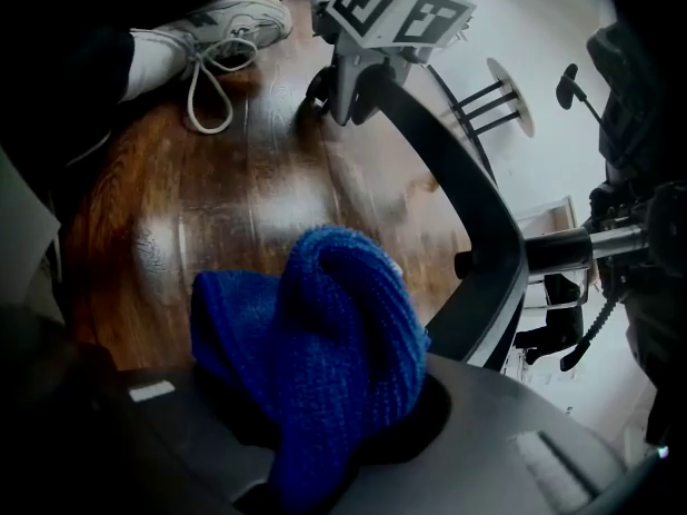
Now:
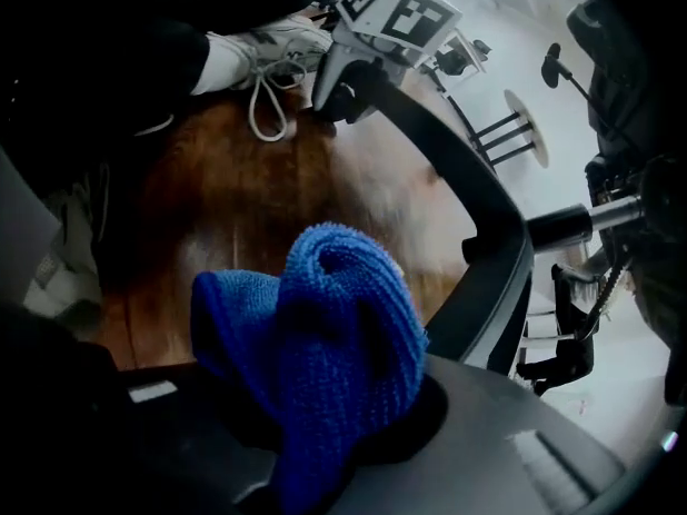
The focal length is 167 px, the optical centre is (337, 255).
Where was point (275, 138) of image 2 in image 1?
[219, 129]
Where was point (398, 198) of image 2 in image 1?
[370, 177]
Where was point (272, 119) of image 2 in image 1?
[217, 108]
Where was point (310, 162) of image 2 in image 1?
[262, 149]
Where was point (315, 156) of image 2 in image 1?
[268, 143]
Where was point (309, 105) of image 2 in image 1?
[262, 84]
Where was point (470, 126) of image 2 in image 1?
[452, 95]
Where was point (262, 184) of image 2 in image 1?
[208, 182]
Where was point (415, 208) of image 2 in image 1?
[390, 186]
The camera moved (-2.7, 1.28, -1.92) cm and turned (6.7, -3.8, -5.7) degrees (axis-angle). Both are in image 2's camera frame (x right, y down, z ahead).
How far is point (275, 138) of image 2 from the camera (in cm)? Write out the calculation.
In image 1: (219, 129)
Lens distortion: too large to triangulate
Depth ≈ 17.4 cm
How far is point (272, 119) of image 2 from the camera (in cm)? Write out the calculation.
In image 1: (217, 108)
Lens distortion: too large to triangulate
Depth ≈ 18.0 cm
